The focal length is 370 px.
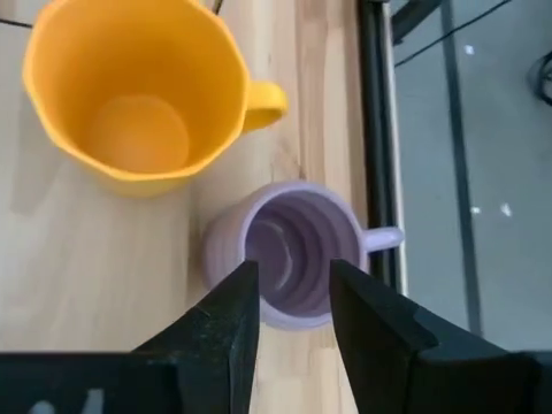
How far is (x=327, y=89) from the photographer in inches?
13.88

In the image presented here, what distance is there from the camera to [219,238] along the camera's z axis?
22.6 centimetres

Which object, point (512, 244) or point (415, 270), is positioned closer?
point (415, 270)

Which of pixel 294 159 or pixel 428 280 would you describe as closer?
pixel 294 159

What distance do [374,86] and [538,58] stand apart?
1.92 metres

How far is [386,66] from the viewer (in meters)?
0.36

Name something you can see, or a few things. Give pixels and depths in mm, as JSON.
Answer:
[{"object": "lavender mug", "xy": [294, 259], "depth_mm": 286}, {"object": "orange mug", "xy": [133, 97], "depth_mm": 232}]

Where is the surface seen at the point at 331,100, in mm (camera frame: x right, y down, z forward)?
(52, -100, 353)

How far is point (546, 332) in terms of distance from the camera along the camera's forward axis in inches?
61.51

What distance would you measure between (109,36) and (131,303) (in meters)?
0.15

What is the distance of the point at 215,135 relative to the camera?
0.617 ft

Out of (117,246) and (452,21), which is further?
(452,21)

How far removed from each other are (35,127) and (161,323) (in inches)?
5.70

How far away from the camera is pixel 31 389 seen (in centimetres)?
3.5

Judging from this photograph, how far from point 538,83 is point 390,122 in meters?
1.80

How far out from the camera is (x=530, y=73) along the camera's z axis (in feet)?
5.71

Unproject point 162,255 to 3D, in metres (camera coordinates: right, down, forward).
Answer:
(-0.073, 0.032, 0.239)

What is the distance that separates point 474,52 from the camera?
163.1 centimetres
